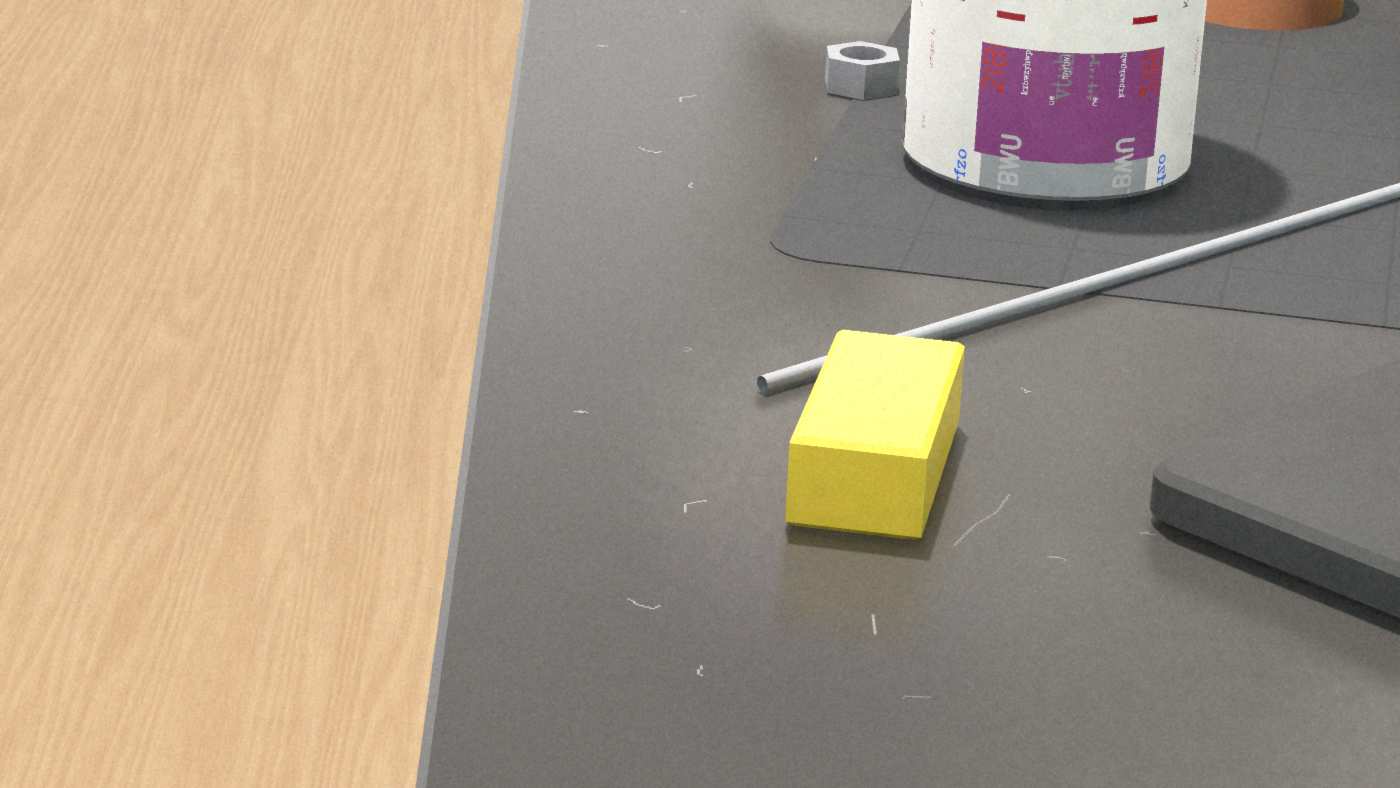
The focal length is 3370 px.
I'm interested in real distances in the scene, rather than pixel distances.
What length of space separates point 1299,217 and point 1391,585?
8.57 inches

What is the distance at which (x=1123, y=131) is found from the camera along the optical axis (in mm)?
834

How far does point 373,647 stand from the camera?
7.936 feet

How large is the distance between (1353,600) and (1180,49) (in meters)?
0.231

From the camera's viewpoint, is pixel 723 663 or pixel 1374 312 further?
pixel 1374 312

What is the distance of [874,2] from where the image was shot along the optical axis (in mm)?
1008

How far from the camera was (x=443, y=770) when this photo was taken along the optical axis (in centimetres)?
57.1

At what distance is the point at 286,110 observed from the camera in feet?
11.581

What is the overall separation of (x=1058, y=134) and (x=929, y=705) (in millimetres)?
264

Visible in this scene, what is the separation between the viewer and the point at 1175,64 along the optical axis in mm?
836

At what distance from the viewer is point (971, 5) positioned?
828mm

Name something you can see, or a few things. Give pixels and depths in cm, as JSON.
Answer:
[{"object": "block", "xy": [875, 435], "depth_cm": 66.0}]

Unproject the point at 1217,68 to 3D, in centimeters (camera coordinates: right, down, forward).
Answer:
(14.7, -9.3, 95.9)

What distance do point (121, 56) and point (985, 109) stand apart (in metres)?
2.945

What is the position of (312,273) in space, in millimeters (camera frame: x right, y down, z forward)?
(-356, -111, 3098)

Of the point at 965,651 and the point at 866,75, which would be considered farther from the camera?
the point at 866,75

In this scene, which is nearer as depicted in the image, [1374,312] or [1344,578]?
[1344,578]

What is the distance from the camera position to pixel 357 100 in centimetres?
357.0
